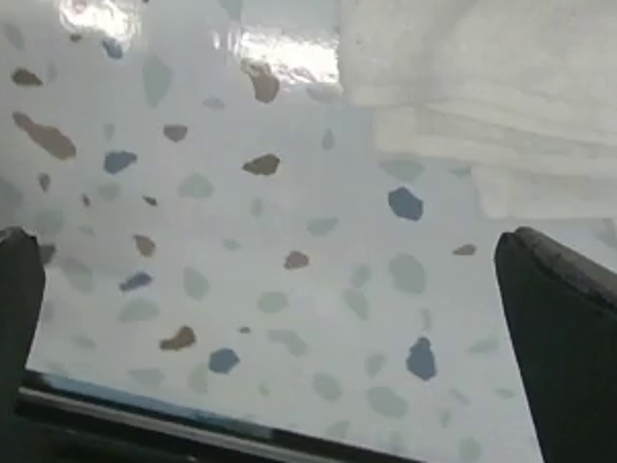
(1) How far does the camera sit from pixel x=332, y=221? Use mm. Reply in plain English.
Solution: The camera is 337mm from pixel x=332, y=221.
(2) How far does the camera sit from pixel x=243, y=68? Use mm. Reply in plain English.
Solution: The camera is 314mm from pixel x=243, y=68.
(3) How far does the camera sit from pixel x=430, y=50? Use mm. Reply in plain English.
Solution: The camera is 274mm from pixel x=430, y=50.
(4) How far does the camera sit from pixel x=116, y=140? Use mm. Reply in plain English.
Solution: The camera is 335mm from pixel x=116, y=140.
